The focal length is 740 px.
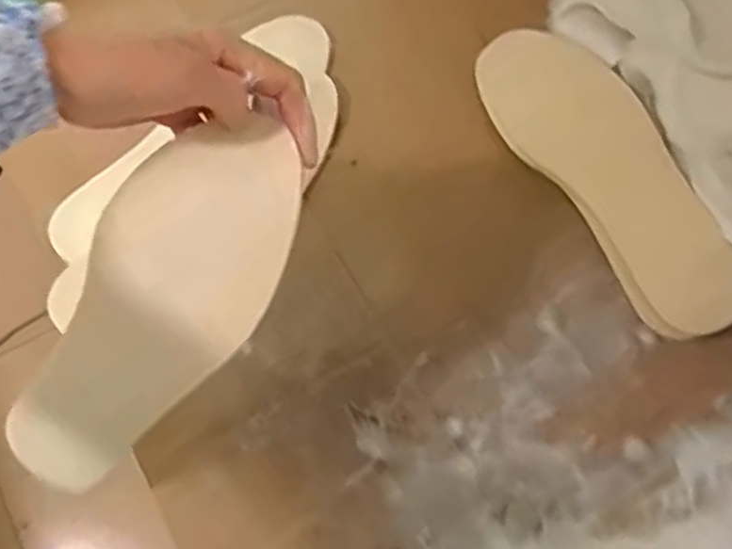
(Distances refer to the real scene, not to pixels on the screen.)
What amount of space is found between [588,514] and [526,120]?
1.004 ft

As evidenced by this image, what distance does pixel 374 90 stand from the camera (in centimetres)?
61.2

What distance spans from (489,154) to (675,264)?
16.4 centimetres

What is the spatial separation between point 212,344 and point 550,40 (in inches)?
14.89

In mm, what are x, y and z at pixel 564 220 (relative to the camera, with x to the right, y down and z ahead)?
(149, -40, 557)

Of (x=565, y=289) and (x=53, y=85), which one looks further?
(x=565, y=289)

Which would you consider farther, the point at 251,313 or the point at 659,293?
the point at 659,293

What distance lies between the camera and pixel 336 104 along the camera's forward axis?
23.48 inches

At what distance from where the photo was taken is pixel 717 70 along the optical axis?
19.01 inches

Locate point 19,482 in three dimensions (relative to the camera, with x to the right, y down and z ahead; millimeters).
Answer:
(-557, 335, 1192)

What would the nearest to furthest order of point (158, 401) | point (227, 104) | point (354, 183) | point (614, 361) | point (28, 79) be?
1. point (28, 79)
2. point (227, 104)
3. point (158, 401)
4. point (614, 361)
5. point (354, 183)

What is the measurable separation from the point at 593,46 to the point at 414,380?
0.297 meters

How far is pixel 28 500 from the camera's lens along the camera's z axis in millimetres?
1145

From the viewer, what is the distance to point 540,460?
0.483 meters

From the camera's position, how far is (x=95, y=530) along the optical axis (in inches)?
45.99

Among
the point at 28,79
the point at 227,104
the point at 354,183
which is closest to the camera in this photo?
the point at 28,79

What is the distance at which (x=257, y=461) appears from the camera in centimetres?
49.5

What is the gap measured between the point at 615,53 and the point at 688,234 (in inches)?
5.99

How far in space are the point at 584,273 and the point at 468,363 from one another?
0.357 ft

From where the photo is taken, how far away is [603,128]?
0.569 metres

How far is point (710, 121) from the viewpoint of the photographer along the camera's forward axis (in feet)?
1.607

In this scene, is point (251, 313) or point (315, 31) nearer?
point (251, 313)

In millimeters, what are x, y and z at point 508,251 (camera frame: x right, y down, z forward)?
(105, -17, 547)
